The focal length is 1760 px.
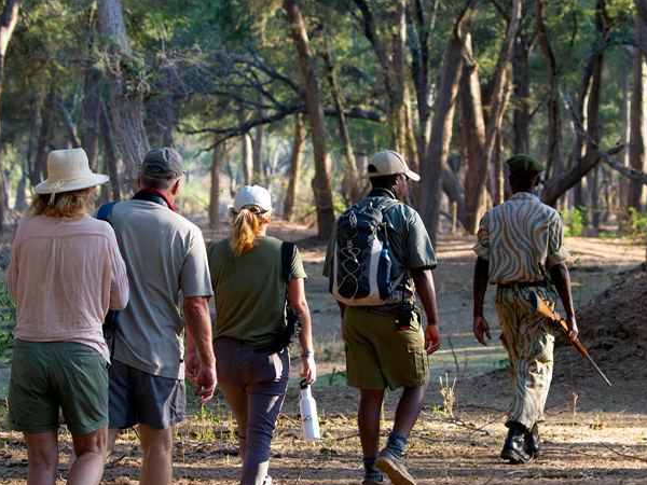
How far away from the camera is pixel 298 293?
8.67m

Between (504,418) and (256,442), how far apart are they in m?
6.41

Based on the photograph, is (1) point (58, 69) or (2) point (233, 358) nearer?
(2) point (233, 358)

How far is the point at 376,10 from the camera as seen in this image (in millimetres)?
47894

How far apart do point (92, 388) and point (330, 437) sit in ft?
20.9

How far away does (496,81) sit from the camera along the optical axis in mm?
44688

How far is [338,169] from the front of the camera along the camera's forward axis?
161ft

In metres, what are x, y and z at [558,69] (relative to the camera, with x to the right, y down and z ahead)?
(4.44, -3.28, 33.31)

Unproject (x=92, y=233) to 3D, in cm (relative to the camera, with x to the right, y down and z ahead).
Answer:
(-91, -4, 696)

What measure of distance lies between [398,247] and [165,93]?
532 inches

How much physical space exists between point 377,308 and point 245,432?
115 centimetres

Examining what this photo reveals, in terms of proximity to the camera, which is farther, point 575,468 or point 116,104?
point 116,104

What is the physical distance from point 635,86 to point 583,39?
4.75m

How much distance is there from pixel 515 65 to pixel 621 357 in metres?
42.2

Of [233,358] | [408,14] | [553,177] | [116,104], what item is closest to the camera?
[233,358]

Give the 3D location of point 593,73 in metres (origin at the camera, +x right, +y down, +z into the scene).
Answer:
(5.17, -3.23, 33.68)

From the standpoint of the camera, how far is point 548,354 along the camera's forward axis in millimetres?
11264

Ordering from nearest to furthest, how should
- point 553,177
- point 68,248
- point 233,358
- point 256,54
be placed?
point 68,248, point 233,358, point 553,177, point 256,54

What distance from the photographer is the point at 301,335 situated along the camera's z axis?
29.0 ft

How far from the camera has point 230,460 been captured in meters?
11.7

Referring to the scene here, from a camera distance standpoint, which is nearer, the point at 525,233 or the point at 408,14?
the point at 525,233

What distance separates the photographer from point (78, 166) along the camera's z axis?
7175 mm

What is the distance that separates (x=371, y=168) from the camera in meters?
9.99
